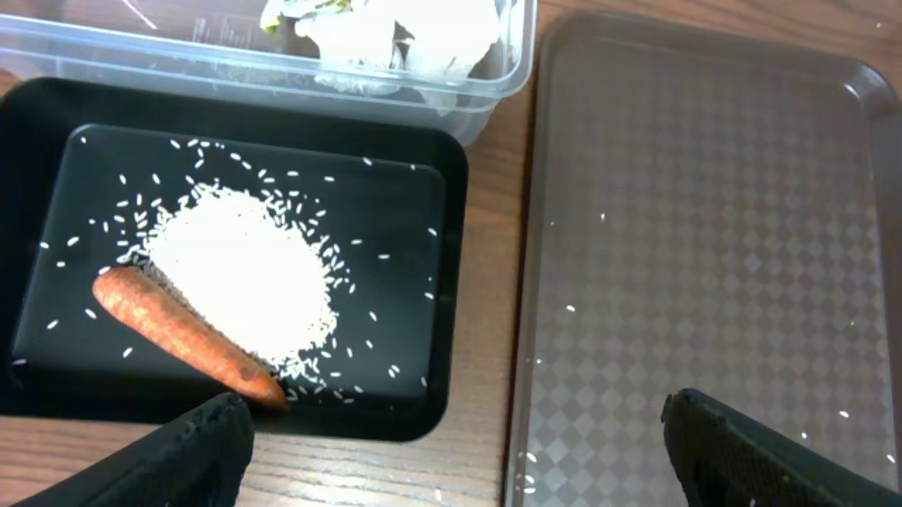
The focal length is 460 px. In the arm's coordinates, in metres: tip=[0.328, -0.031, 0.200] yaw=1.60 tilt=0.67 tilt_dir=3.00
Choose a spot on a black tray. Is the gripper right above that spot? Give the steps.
Black tray: pixel (86, 133)
Spot straight below the gripper: (408, 370)
Offset right in the picture: about -0.216 m
Offset up in the picture: about 0.149 m
Picture right, in the arm's axes = (cos(yaw), sin(yaw)) = (cos(1.60), sin(1.60)) = (-0.029, 1.000)
Picture up, in the arm's axes = (-sin(yaw), cos(yaw)) = (-1.000, -0.029)
Move = offset right * picture right + offset up * picture up = -0.216 * (-0.029, 1.000) + 0.149 * (-1.000, -0.029) = (-0.143, -0.220) m
New position = tip + move = (0.328, -0.031) + (-0.143, -0.220) = (0.185, -0.251) m
Distance to move = sqrt((-0.143)^2 + (-0.220)^2) = 0.262 m
Lined up (within 0.02 m)? 0.262 >= 0.02, so no
